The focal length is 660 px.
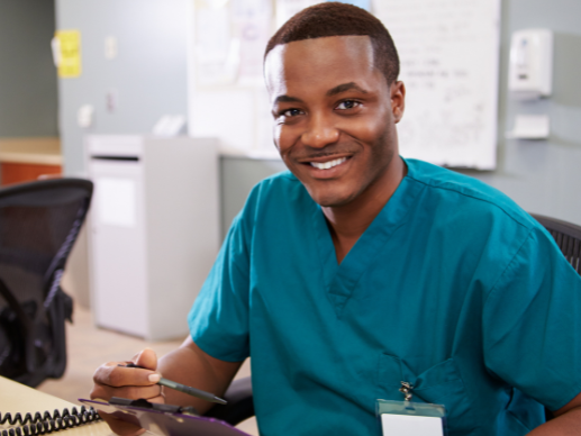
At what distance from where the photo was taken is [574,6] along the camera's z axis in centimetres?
227

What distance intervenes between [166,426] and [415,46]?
7.36 ft

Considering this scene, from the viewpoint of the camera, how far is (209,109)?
11.2 feet

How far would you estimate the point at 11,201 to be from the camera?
1.54 m

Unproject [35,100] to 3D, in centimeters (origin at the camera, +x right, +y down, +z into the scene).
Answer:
(-203, -93, 532)

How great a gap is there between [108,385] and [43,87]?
5.04 m

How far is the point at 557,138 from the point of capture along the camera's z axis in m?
2.35

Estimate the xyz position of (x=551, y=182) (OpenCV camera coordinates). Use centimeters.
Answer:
(93, -13, 238)

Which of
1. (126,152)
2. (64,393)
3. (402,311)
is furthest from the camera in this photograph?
(126,152)

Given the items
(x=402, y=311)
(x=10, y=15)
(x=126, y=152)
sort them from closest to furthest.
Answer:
(x=402, y=311)
(x=126, y=152)
(x=10, y=15)

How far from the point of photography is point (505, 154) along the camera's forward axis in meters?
2.48

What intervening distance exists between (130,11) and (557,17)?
7.98 feet

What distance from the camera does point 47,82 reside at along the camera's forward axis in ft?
17.7

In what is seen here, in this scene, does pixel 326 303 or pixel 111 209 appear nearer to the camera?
pixel 326 303

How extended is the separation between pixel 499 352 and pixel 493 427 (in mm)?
133

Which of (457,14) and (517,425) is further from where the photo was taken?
(457,14)

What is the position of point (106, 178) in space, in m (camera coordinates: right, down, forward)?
(-0.91, -0.20, 3.29)

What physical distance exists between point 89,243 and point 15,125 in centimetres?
210

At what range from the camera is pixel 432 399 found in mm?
839

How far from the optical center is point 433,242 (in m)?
0.89

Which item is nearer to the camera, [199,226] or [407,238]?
[407,238]

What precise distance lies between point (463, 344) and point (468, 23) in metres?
1.92

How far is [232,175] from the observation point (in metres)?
3.37
